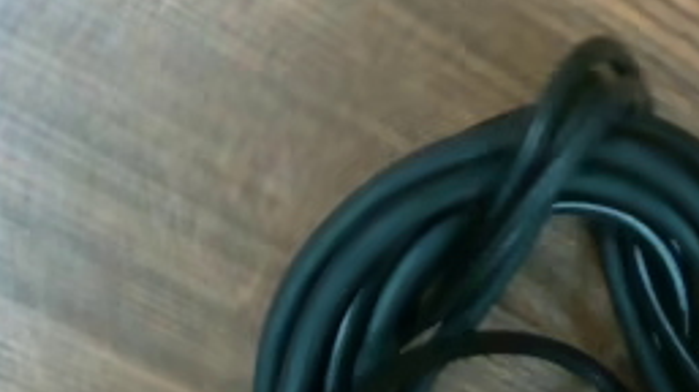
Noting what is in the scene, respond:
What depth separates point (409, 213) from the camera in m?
0.124

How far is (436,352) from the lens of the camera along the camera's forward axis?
128 millimetres

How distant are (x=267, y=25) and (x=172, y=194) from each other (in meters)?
0.028

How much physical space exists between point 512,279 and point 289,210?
0.118 feet

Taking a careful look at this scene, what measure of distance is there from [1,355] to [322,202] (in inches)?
2.11

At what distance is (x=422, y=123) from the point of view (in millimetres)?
133

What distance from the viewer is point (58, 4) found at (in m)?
0.131

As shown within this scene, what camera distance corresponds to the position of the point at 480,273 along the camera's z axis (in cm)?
12.4

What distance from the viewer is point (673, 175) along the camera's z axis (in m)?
0.121

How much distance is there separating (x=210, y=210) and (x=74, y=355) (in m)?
0.031

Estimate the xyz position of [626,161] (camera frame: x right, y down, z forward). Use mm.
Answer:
(39, -5, 120)

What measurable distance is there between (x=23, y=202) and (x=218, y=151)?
29mm

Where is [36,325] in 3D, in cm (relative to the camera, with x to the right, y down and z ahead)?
(-4.6, 2.0, 13.8)

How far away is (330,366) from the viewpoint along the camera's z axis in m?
0.127

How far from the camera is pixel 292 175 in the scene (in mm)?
135

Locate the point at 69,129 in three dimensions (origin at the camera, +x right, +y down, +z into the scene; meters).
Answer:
(-0.039, -0.009, 0.134)

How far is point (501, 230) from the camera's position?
0.401 feet
